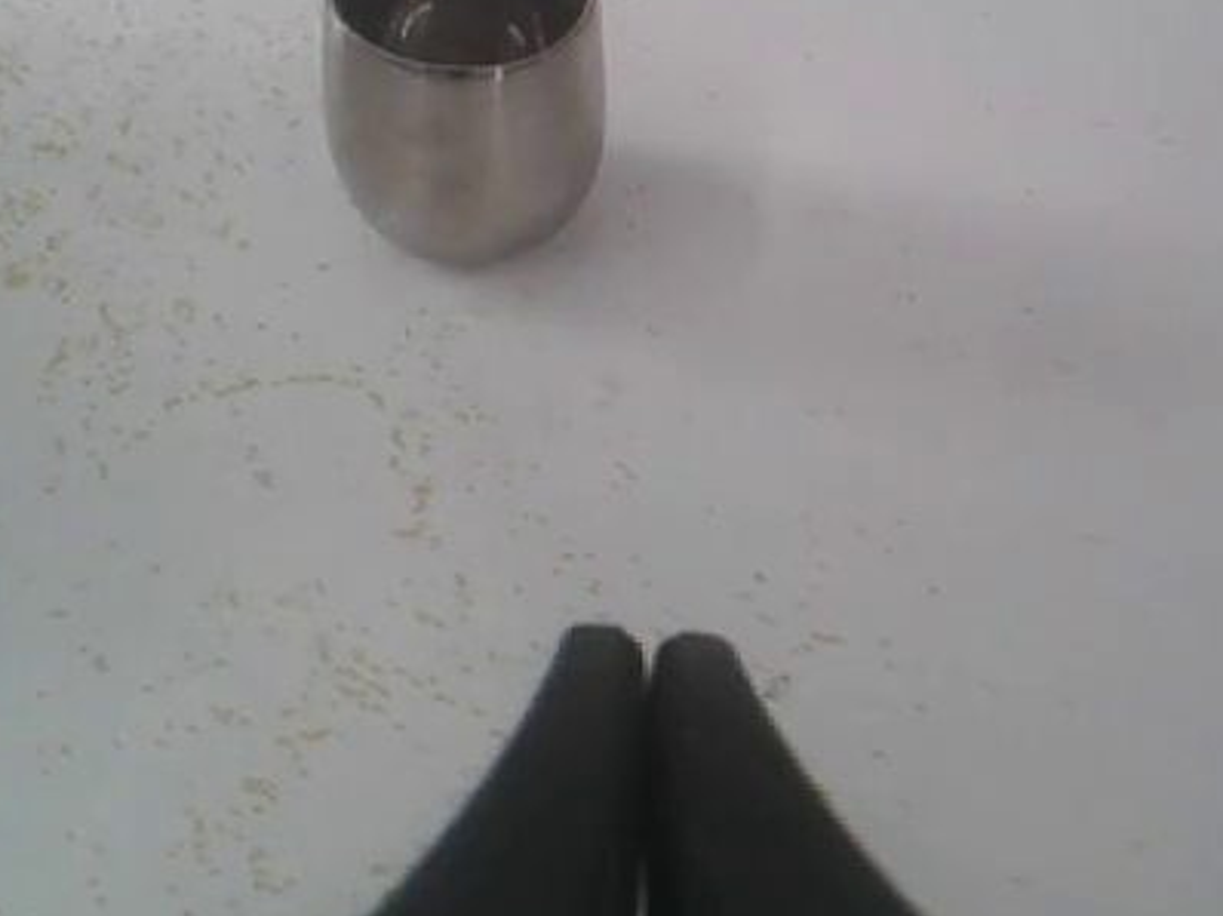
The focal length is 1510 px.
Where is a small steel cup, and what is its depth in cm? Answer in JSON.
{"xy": [462, 38], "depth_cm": 40.8}
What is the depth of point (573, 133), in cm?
38.7
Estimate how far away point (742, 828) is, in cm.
8.6
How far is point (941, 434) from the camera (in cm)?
38.6
